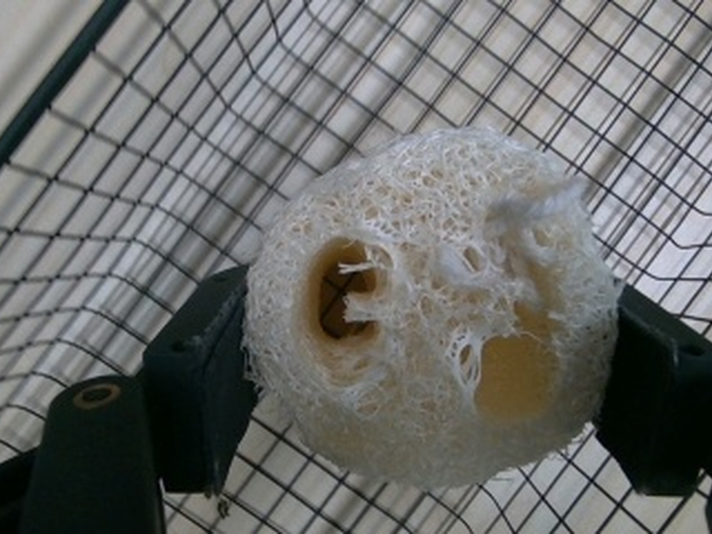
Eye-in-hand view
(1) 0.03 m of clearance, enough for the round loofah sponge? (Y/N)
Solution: N
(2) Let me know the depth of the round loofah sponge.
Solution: 0.065 m
